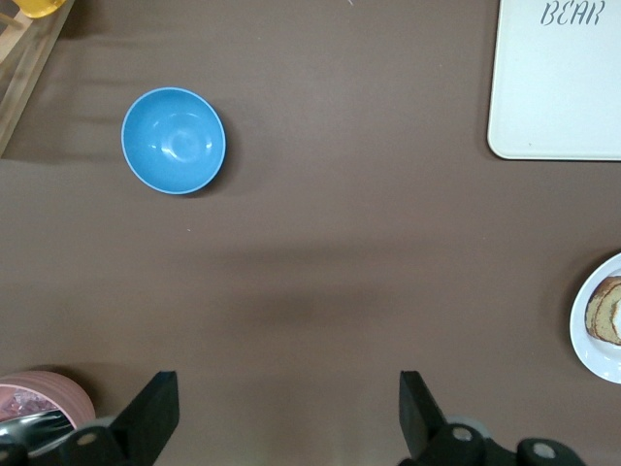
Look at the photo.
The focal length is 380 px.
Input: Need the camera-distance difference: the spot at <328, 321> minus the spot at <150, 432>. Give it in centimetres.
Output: 45.9 cm
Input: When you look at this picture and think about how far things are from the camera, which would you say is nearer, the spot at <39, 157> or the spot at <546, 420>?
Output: the spot at <39, 157>
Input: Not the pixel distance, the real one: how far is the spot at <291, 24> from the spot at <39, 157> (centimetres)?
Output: 40.6 cm
